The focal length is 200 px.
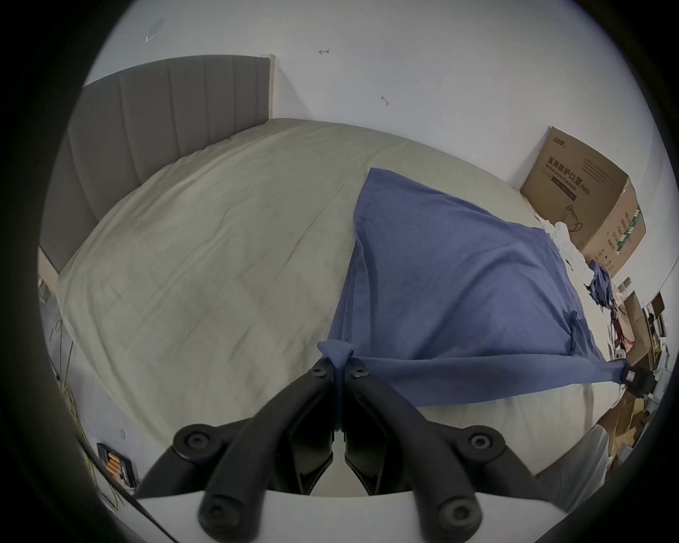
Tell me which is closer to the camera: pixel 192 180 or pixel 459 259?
pixel 459 259

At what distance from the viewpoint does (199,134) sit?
450 mm

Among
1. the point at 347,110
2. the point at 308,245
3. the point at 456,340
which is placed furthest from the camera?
the point at 347,110

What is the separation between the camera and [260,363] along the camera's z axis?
5.92 inches

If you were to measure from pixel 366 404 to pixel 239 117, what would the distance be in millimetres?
970

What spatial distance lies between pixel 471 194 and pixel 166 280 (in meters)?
0.71

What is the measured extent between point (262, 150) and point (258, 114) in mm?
517

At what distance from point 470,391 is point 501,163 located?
1.24 meters

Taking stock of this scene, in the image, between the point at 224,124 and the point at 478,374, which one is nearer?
the point at 478,374

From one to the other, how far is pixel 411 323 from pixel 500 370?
0.10 meters

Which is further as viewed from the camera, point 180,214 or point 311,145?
point 311,145

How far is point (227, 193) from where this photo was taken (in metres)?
0.30

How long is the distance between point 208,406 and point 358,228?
273 millimetres

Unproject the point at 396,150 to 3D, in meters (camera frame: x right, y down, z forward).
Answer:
(0.204, -0.438, 0.616)

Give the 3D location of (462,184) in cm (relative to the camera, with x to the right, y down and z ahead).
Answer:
(38.8, -27.8, 52.0)

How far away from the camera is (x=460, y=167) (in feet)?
2.22

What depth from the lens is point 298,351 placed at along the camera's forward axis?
16.3 cm

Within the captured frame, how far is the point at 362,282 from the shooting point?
21.7 cm

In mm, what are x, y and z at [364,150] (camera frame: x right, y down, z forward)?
(75, -368, 535)

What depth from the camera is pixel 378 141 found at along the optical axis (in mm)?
664

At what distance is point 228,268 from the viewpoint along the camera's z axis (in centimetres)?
20.7

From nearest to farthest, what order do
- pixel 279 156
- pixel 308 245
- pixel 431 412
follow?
pixel 431 412
pixel 308 245
pixel 279 156

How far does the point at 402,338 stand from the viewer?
175 millimetres
